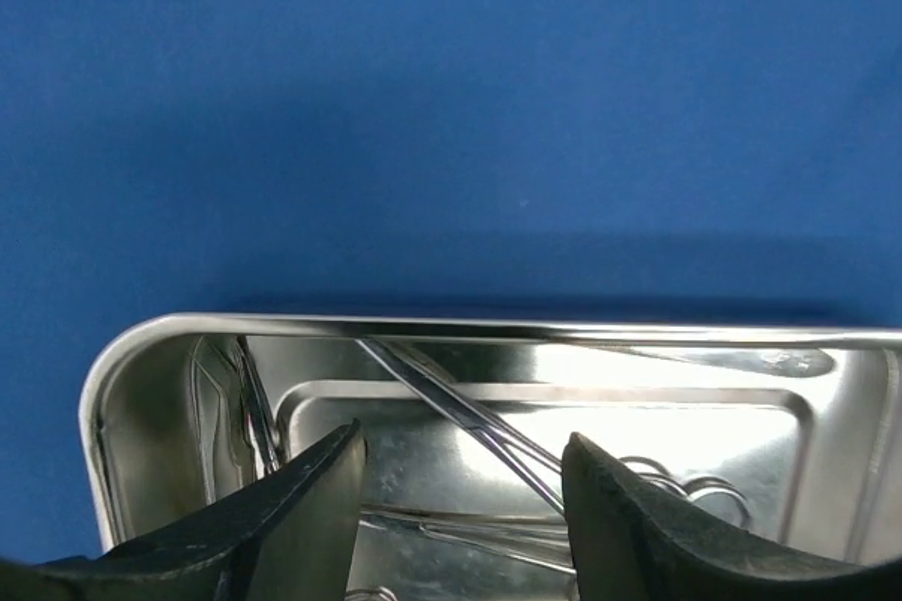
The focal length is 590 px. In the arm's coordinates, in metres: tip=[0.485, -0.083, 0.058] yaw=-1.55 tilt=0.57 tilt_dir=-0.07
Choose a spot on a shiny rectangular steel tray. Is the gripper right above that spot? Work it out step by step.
Shiny rectangular steel tray: at (829, 426)
Where the gripper would land: (455, 390)
Gap right in the picture ≈ 0.122 m
Gap up in the picture ≈ -0.015 m
Picture right, in the arm's axes = (cos(yaw), sin(yaw)) = (cos(-1.55), sin(-1.55)) = (0.021, -1.000)
Picture up, in the arm's axes = (-sin(yaw), cos(yaw)) = (1.000, 0.021)
Move = gap right * picture right + gap up * picture up = 0.122 * (0.021, -1.000) + (-0.015) * (1.000, 0.021) = (-0.012, -0.122) m
Goal = tip + move = (0.485, -0.083) + (-0.012, -0.122) = (0.473, -0.205) m
Distance to move = sqrt((-0.012)^2 + (-0.122)^2) = 0.123 m
Lined up (within 0.02 m)? 0.123 >= 0.02, so no
